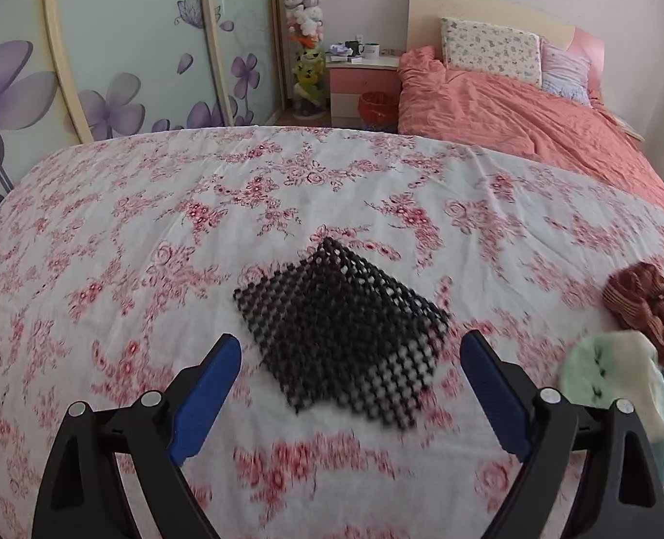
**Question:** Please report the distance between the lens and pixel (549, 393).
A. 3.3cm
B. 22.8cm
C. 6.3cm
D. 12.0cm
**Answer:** C. 6.3cm

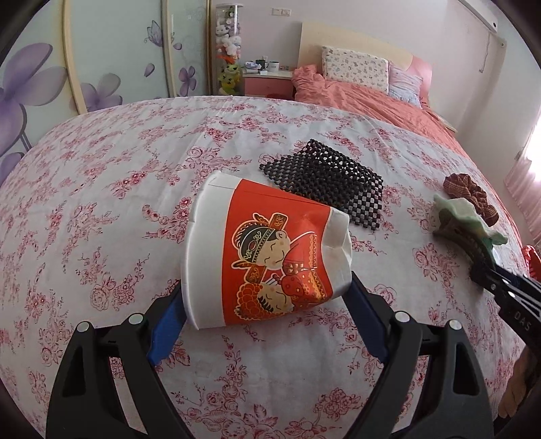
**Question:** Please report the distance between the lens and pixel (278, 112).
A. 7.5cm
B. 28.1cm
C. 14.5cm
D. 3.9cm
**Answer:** B. 28.1cm

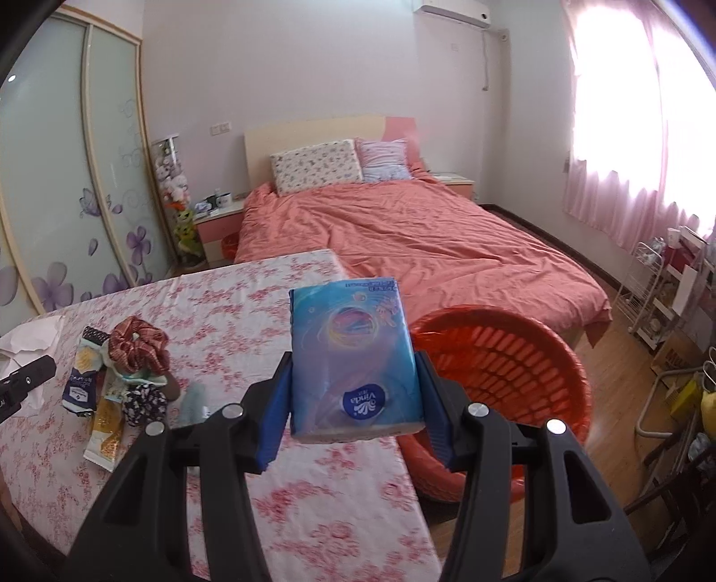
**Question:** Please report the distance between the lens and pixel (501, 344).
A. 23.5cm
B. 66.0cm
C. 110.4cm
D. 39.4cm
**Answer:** D. 39.4cm

